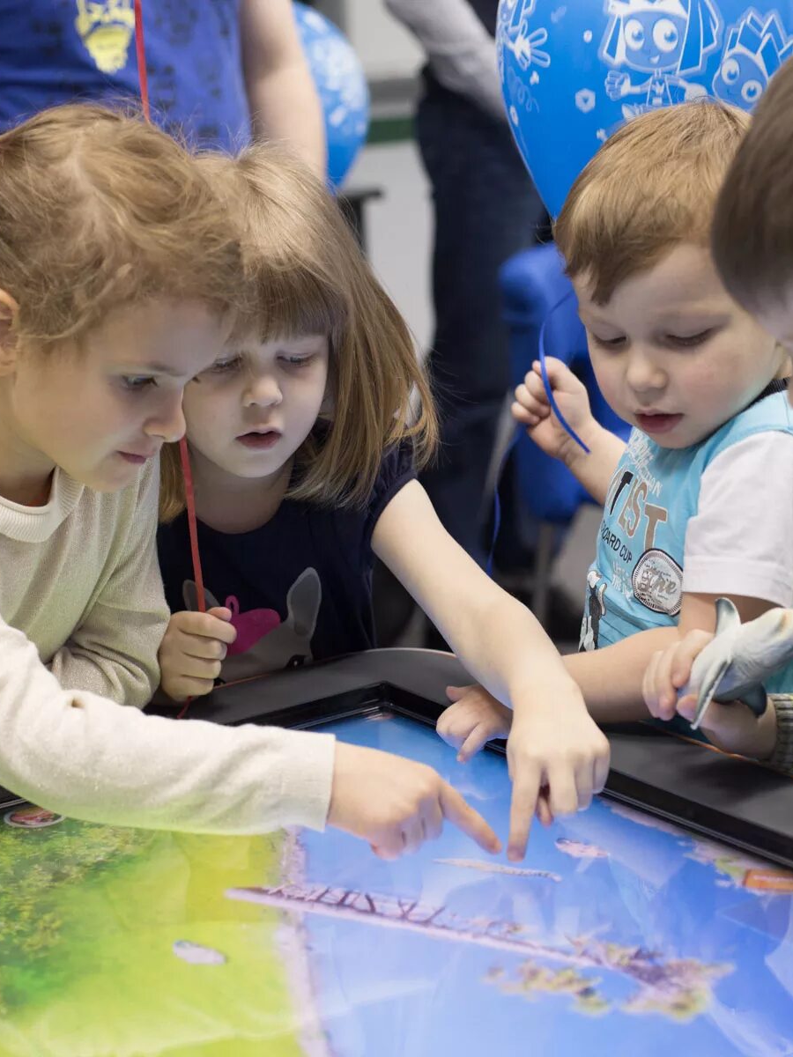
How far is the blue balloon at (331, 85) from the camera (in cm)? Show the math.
Edges: (297, 2), (336, 190)
Real span ≈ 31.9 cm
Apparent span = √((336 − 297)² + (190 − 2)²) = 192 px
Focal length ≈ 1570 px
Depth = focal length × real span ÷ apparent span = 1570 × 31.9 ÷ 192 = 260.8 cm
